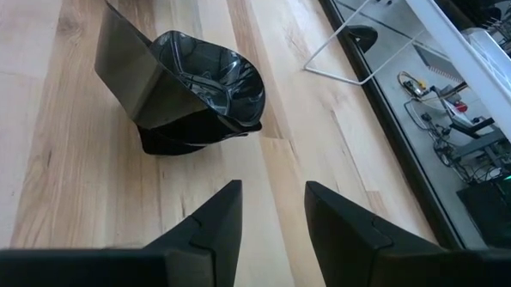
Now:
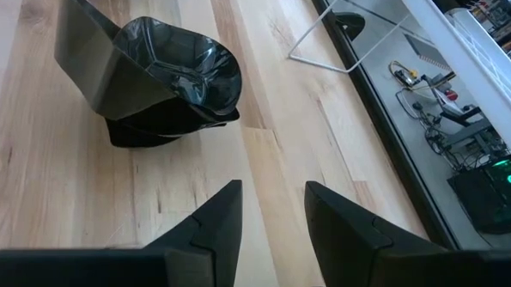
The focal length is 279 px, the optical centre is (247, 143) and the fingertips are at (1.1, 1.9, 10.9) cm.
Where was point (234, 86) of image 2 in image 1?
[259, 99]
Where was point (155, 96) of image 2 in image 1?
[188, 108]
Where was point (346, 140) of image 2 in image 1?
[359, 150]
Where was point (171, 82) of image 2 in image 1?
[198, 94]
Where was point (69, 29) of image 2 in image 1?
[112, 44]
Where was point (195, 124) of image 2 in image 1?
[220, 134]
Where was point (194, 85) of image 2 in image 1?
[219, 96]
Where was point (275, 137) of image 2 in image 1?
[291, 147]
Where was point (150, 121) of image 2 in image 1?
[181, 131]
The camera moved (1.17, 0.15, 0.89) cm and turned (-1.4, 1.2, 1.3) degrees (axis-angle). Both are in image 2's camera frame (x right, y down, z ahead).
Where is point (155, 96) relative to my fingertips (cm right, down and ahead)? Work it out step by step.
Same point in image 1: (188, 108)
Lens distortion: small
With the camera's turn undone = (188, 108) rotated by (1.4, -1.2, -1.3) degrees = (181, 102)
Shift in x = 181 - 155 = 26 px
Pixels from centre = 181 - 247 = -66 px
Depth = (focal length * move right - pixels from centre * move ahead) / shift = (279 * 1.17 - (-66) * 0.89) / 26 = (326.43 - (-58.74)) / 26 = 385.17 / 26 = 14.8 cm
Right of the camera = (x - centre x) * depth / focal length = (155 - 247) * 14.8 / 279 = -4.9 cm
Down from the camera = (y - centre y) * depth / focal length = (96 - 143) * 14.8 / 279 = -2.5 cm
Offset = (right, down, depth) - fingertips = (-4.9, -2.5, 14.8) - (1.1, 1.9, 10.9) = (-6.0, -4.4, 3.9) cm
Would closing now pinch that exact spot? no
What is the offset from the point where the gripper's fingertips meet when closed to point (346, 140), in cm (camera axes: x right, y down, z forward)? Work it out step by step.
Same point in image 1: (359, 150)
Lens distortion: small
With the camera's turn undone = (359, 150) rotated by (1.4, -1.2, -1.3) degrees = (352, 141)
Shift in x = 352 - 346 = 6 px, too small to triangulate
Estimated depth: about 34.6 cm
Right of the camera = (x - centre x) * depth / focal length = (346 - 247) * 34.6 / 279 = 12.3 cm
Down from the camera = (y - centre y) * depth / focal length = (140 - 143) * 34.6 / 279 = -0.4 cm
Offset = (right, down, depth) - fingertips = (12.3, -0.4, 34.6) - (1.1, 1.9, 10.9) = (11.2, -2.3, 23.7) cm
Would closing now pinch that exact spot? no
